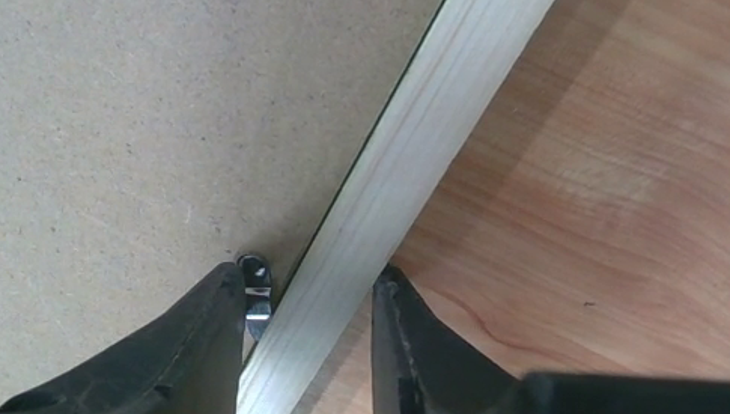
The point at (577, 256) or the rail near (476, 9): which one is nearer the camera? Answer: The rail near (476, 9).
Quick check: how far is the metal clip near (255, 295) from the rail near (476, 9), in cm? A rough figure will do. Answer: ~8 cm.
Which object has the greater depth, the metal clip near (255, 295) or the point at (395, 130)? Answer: The metal clip near (255, 295).
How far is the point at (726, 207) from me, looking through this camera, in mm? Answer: ~132 mm.
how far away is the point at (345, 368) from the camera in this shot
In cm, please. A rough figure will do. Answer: ~17 cm.
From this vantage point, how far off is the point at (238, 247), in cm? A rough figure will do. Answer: ~15 cm.
